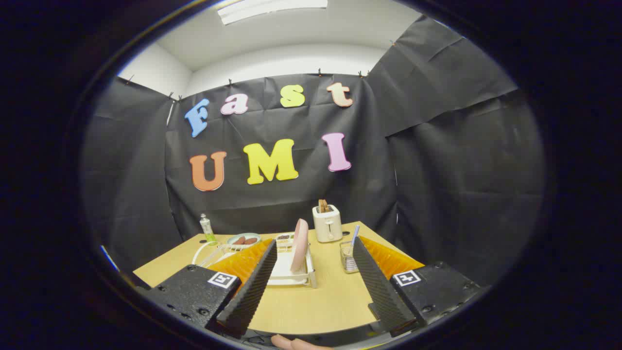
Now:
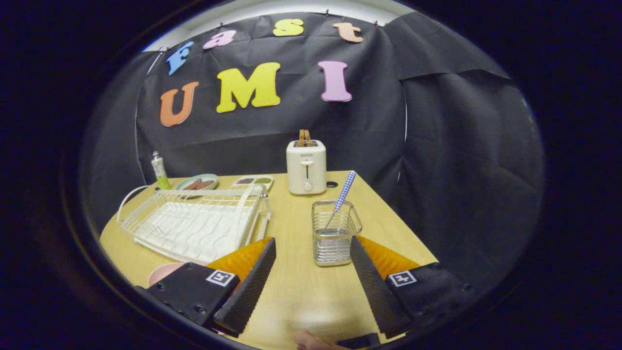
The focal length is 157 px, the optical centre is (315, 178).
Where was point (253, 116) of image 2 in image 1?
[279, 188]
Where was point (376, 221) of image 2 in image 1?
hidden
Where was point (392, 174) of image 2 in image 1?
[391, 217]
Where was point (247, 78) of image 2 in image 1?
[269, 153]
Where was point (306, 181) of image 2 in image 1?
[330, 233]
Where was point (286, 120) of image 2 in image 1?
[305, 190]
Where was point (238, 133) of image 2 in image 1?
[269, 200]
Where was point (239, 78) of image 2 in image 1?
[263, 153]
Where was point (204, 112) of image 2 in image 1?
[236, 182]
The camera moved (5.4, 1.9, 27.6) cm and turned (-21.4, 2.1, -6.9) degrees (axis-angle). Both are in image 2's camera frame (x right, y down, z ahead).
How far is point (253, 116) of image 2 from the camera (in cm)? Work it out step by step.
Match in image 1: (279, 188)
Lens distortion: too large to triangulate
Depth by eye: about 69.0 cm
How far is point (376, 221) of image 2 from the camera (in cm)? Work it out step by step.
Match in image 1: hidden, so can't triangulate
Depth by eye: about 35.1 cm
